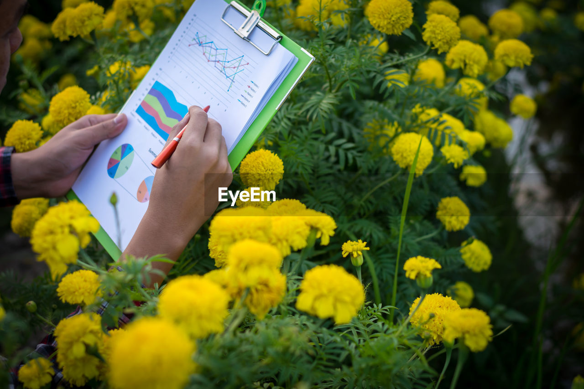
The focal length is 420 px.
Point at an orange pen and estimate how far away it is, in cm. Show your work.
Position in the image: (170, 147)
Endpoints: (154, 166), (208, 105)
Size in the image = sqrt((208 - 154)^2 + (166 - 105)^2) = 81 px
Real size: about 11.3 cm
Distance = focal length * real size / size in the image = 420 * 11.3 / 81 = 58.6 cm
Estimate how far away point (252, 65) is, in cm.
65.2
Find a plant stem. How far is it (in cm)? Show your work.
Position in the image: (402, 230)
Endpoints: (389, 322), (421, 136)
Size in the image = sqrt((421 - 389)^2 + (322 - 136)^2) = 189 px
Real size: about 27.2 cm
Distance = focal length * real size / size in the image = 420 * 27.2 / 189 = 60.4 cm
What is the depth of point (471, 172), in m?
0.879
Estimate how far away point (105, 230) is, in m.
0.675
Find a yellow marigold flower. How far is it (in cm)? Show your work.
Position in the image: (62, 235)
Endpoints: (45, 261), (82, 204)
Size in the image = sqrt((82 - 45)^2 + (261 - 204)^2) = 68 px
Real size: about 6.6 cm
Distance = focal length * real size / size in the image = 420 * 6.6 / 68 = 40.8 cm
